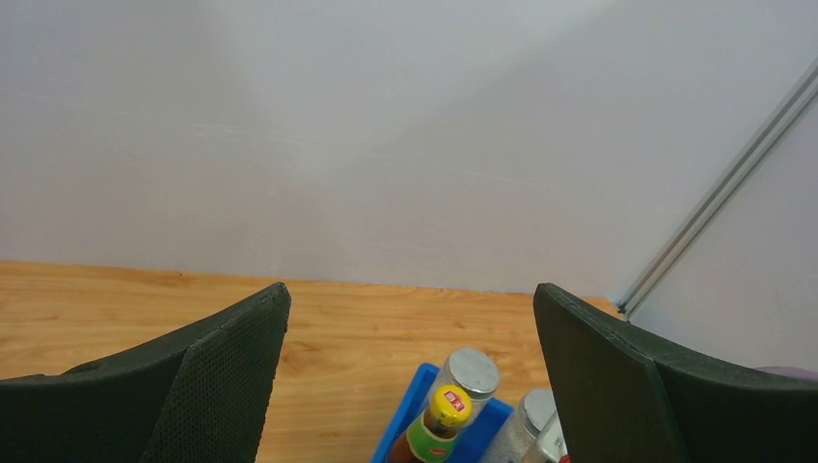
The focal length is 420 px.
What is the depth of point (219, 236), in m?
0.587
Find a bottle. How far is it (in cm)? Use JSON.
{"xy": [424, 444], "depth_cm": 34.7}
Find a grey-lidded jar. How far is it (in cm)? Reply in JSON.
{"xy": [470, 371], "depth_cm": 42.0}
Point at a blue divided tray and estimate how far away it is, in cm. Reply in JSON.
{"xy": [478, 436], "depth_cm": 51.4}
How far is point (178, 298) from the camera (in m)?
0.567
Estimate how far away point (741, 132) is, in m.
0.710
